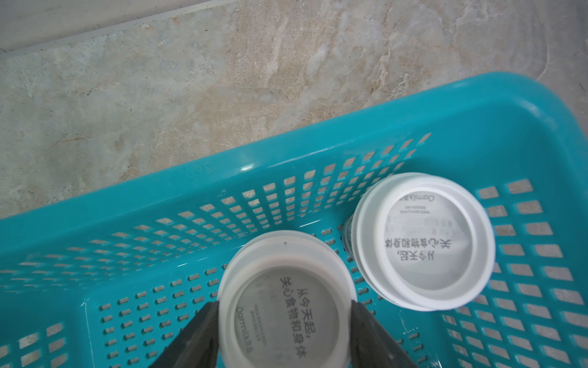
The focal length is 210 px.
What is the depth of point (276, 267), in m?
0.084
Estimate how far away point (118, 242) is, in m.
0.104
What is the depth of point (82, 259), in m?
0.113
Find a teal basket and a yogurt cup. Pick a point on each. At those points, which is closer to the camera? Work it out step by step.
Teal basket: at (115, 259), depth ≈ 13.1 cm
Yogurt cup: at (419, 243), depth ≈ 10.9 cm
Compare the depths: 10.9 < 13.1
Closer to the camera: yogurt cup
